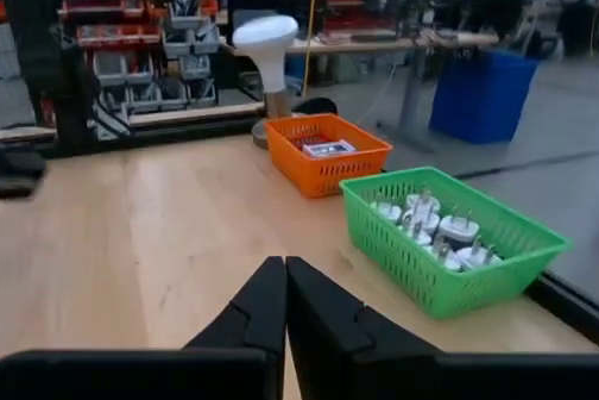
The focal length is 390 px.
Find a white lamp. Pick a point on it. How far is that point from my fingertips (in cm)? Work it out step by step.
Where the fingertips would meet: pixel (282, 270), depth ~ 10.9 cm
White lamp: pixel (263, 37), depth ~ 52.6 cm
Ahead = object depth - fingertip depth = 52.6 - 10.9 = 41.7 cm
Right of the fingertips ~ 1.4 cm
Down from the fingertips ~ -24.9 cm
Total distance = sqrt(ahead**2 + right**2 + down**2) = sqrt(41.7**2 + 1.4**2 + (-24.9)**2) = 48.6 cm
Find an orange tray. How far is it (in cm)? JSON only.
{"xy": [316, 174], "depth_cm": 44.4}
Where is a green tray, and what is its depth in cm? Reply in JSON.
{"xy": [448, 292], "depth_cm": 27.2}
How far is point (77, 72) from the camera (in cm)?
54.9
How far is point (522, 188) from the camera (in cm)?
230.7
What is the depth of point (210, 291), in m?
0.329
